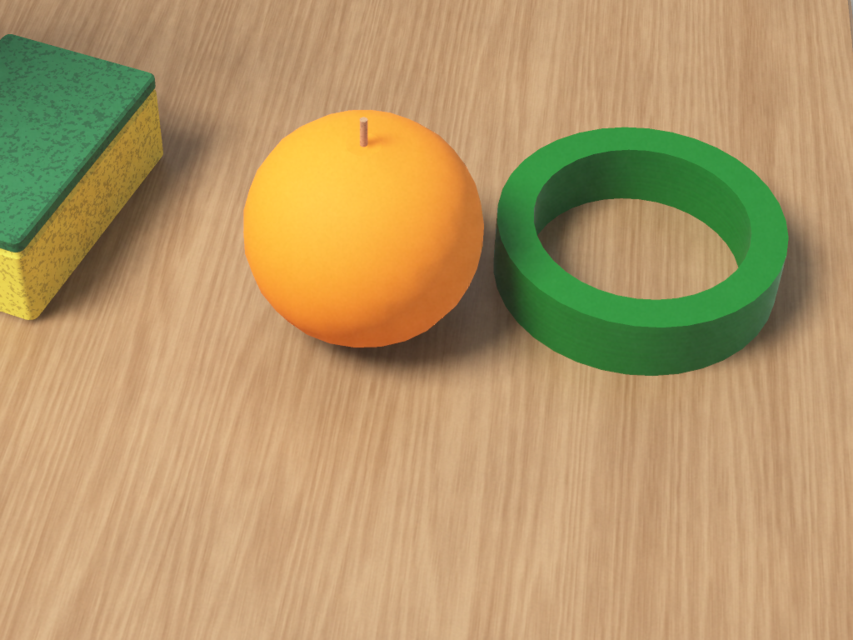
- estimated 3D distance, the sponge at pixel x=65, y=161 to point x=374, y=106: 13.8 centimetres
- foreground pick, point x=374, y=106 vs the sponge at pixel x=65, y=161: the sponge at pixel x=65, y=161
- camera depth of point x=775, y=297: 58.5 centimetres
